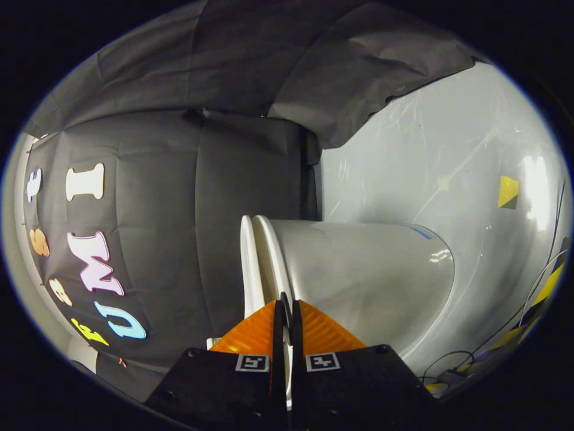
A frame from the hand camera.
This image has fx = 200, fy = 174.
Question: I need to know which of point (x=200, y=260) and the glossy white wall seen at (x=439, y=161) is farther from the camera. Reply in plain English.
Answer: Point (x=200, y=260) is the more distant one.

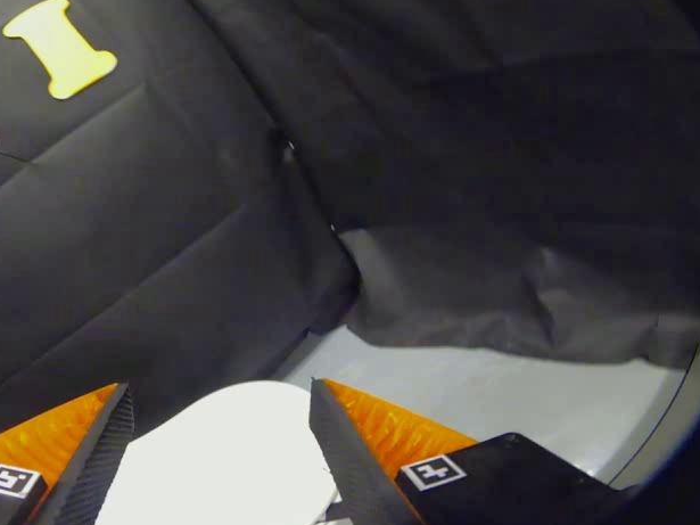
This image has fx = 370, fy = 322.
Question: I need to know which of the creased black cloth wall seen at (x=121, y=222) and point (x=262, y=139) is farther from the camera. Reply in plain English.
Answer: Point (x=262, y=139) is the more distant one.

